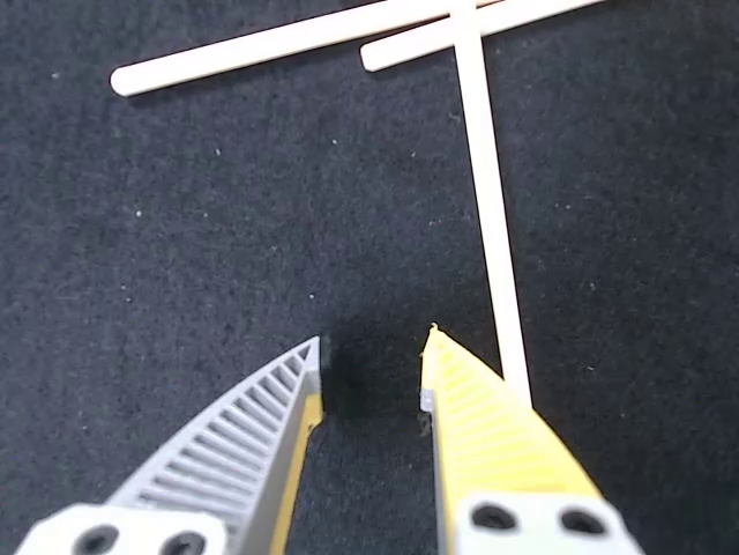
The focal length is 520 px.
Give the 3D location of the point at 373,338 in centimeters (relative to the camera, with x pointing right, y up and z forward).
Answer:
(0.4, -1.6, 12.5)

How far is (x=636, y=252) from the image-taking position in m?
0.121

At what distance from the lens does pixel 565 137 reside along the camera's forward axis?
12.0 cm

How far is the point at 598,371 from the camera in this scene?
0.407ft

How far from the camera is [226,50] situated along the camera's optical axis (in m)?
0.118

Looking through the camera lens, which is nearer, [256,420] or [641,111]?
[256,420]

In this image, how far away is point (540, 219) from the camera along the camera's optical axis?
0.122m

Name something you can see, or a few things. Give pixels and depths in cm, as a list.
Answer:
- chopstick (491,221): 12.0 cm

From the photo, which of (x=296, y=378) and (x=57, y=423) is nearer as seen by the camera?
(x=296, y=378)

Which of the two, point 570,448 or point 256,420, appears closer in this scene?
point 256,420

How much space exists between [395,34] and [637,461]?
0.377 ft

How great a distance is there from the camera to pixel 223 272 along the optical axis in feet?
0.411

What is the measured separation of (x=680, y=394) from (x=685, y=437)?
0.011 m

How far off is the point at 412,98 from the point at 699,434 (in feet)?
0.340

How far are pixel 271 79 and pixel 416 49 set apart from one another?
33 mm

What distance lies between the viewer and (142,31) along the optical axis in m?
0.122

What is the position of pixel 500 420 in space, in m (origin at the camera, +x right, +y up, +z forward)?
(0.024, -0.025, 0.089)

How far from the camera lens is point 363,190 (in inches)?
4.82
